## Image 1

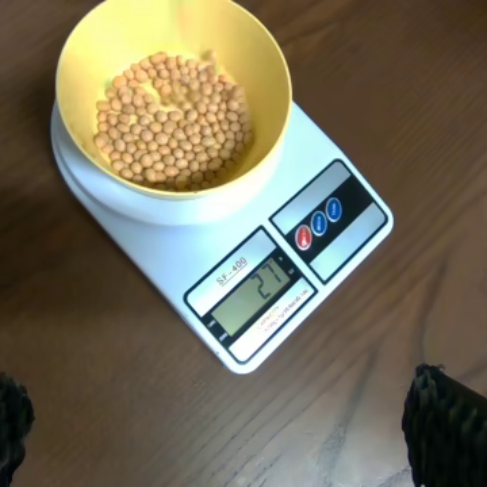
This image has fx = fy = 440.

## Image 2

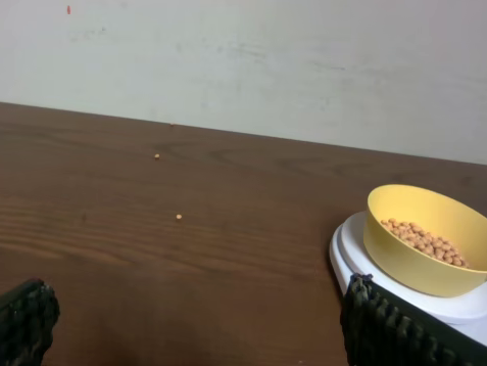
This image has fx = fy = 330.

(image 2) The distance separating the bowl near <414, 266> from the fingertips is 24.5 cm.
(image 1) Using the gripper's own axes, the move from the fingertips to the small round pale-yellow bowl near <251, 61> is 1.8 cm to the right, 5.6 cm up and 20.1 cm forward.
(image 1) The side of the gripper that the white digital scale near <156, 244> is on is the left.
